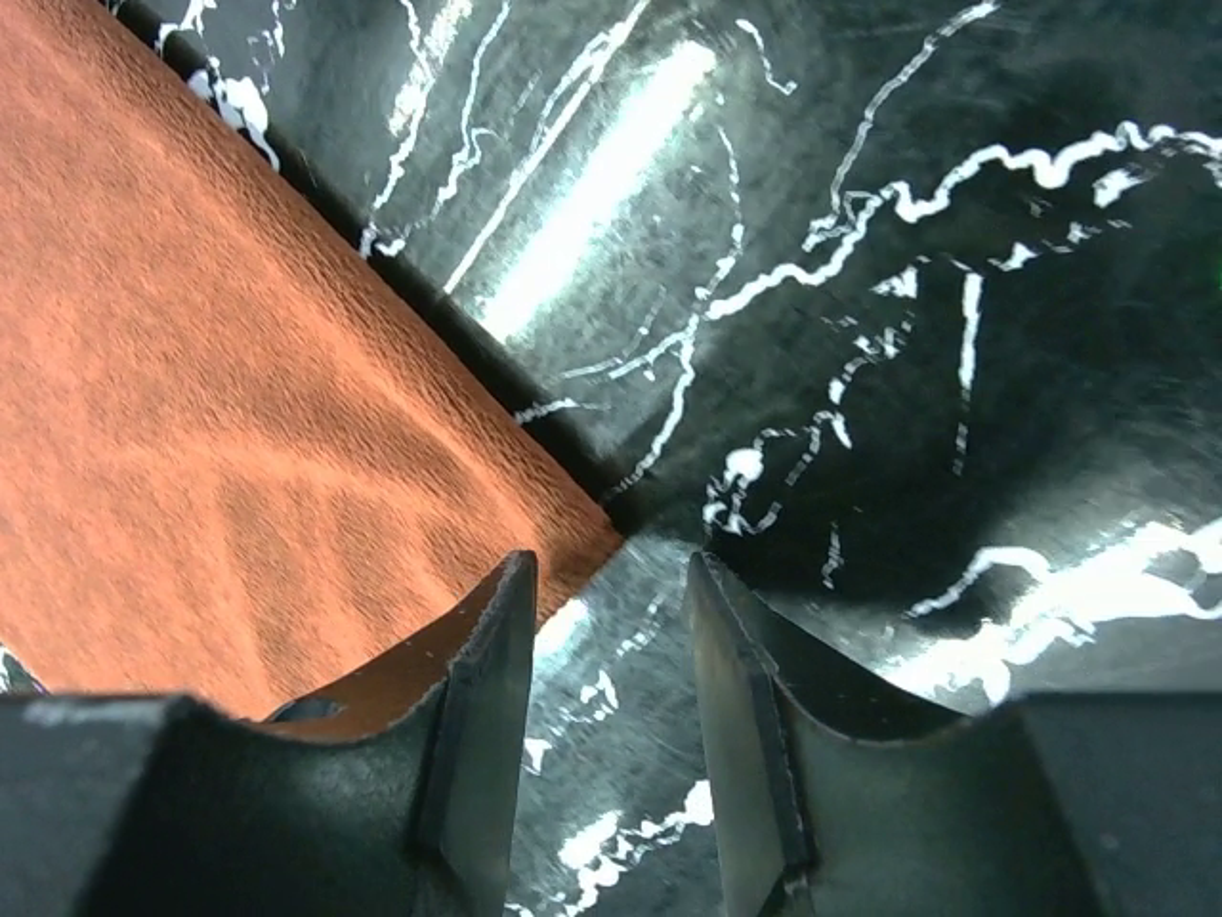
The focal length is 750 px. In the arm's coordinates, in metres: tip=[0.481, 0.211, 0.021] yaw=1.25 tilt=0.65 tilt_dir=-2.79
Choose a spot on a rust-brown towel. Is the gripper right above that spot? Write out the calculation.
Rust-brown towel: at (260, 478)
Where the gripper would land: (631, 542)
Error right in the picture ~ -0.106 m
Error up in the picture ~ -0.001 m
Picture right, in the arm's axes = (cos(yaw), sin(yaw)) = (cos(1.25), sin(1.25)) = (0.315, 0.949)
Picture up, in the arm's axes = (-sin(yaw), cos(yaw)) = (-0.949, 0.315)
Move = error right * picture right + error up * picture up = -0.106 * (0.315, 0.949) + (-0.001) * (-0.949, 0.315) = (-0.032, -0.101) m
Target = tip + move = (0.481, 0.211) + (-0.032, -0.101) = (0.449, 0.110) m
Distance to move = sqrt((-0.032)**2 + (-0.101)**2) = 0.106 m
Lined up (within 0.02 m)? 0.106 >= 0.02, so no
